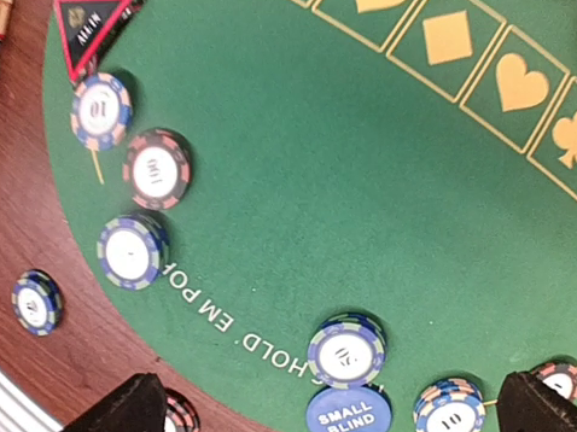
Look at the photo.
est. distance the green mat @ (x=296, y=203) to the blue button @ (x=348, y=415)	4.9 in
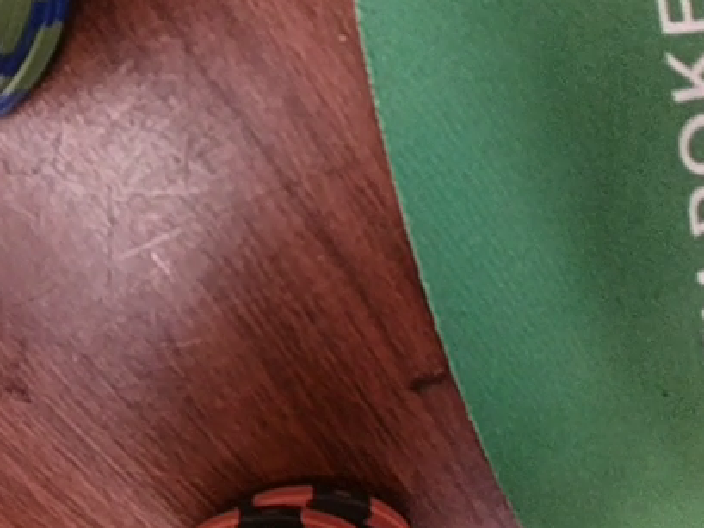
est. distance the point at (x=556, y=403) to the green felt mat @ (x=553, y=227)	1.2 in
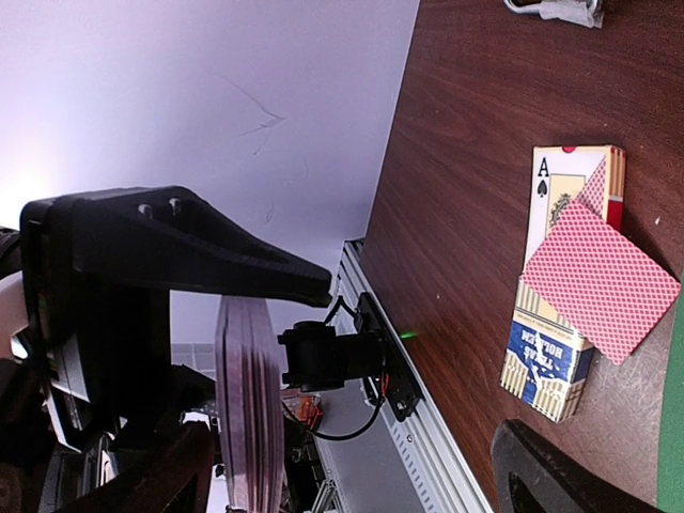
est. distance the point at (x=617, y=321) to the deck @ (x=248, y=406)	8.1 in
